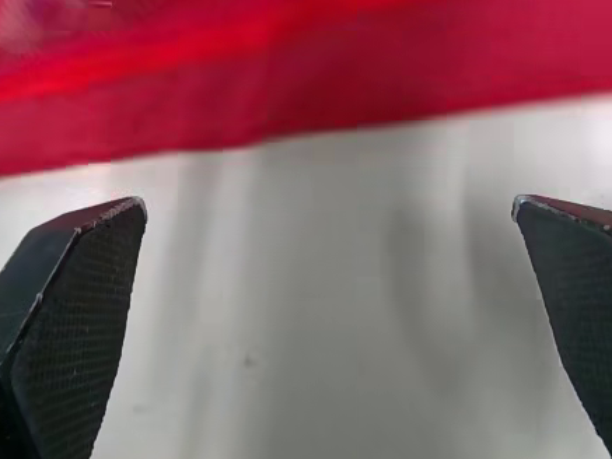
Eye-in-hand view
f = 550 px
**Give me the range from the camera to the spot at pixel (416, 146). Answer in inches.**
Around 6.0 in.

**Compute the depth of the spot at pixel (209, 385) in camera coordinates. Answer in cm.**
Around 17.0 cm.

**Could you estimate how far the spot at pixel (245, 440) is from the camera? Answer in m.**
Around 0.159 m.

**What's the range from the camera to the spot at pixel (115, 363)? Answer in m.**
Around 0.085 m.

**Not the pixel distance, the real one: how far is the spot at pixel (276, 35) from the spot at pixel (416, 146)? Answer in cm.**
Around 6.7 cm.

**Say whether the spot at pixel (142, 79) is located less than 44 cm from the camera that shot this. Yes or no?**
Yes.

